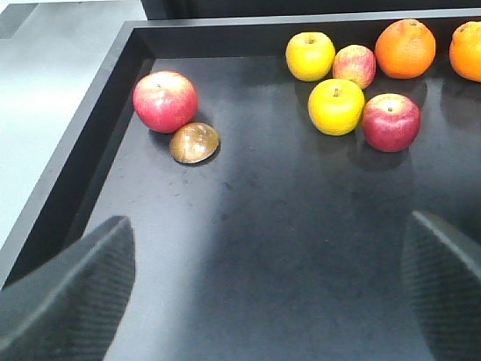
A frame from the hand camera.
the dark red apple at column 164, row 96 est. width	0.090 m.
